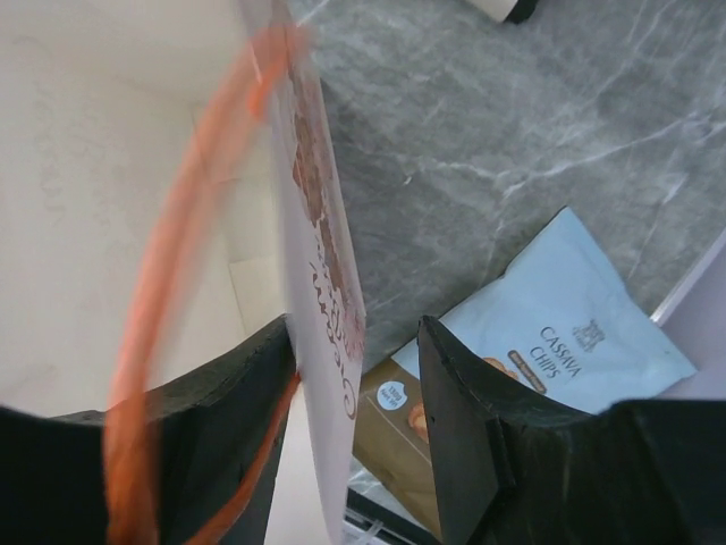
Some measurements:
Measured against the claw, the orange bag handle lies left.
